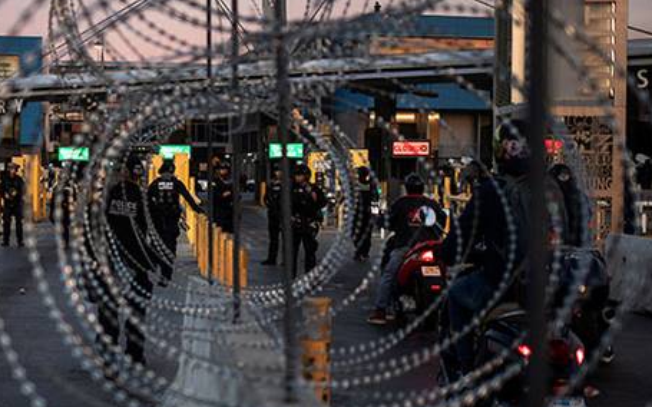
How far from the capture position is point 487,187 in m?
8.61

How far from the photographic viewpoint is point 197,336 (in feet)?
28.0

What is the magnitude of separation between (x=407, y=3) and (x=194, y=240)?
817 inches

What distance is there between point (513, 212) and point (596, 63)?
15.8 metres

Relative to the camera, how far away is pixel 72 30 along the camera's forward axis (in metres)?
6.51

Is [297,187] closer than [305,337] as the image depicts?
No

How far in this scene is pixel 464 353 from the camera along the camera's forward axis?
9175mm

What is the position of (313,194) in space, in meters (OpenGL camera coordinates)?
(-0.23, 0.16, -23.96)

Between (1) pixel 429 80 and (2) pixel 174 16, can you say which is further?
(1) pixel 429 80

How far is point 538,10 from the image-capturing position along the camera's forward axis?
3024mm

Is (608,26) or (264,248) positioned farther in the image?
(264,248)

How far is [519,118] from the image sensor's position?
19979mm

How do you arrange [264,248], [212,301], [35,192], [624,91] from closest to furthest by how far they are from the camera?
[212,301] → [624,91] → [264,248] → [35,192]

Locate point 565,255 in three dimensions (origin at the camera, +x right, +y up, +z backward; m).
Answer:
(1.69, -0.37, -9.72)

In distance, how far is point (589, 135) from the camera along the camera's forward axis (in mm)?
23667

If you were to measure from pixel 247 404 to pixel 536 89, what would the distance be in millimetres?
2921

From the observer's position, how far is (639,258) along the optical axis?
701 inches

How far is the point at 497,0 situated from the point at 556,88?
1648 cm

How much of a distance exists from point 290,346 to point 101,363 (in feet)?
3.81

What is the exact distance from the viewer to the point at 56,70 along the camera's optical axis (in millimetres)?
8360

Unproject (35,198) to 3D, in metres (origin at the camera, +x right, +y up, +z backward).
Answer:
(-11.24, 0.20, -52.00)

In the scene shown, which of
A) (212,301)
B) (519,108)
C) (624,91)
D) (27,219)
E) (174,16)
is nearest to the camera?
(27,219)

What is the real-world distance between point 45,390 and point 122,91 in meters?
3.91
